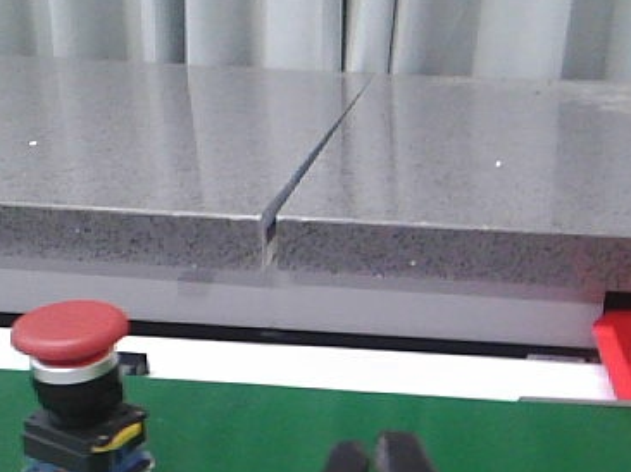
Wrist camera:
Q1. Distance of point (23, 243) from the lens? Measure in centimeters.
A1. 57.8

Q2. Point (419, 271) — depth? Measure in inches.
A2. 21.3

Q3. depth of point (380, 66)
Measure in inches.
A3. 43.9

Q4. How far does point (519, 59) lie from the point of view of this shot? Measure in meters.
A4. 1.105

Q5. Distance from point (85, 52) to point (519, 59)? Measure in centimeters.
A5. 58.6

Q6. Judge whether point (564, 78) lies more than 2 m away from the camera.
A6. Nope

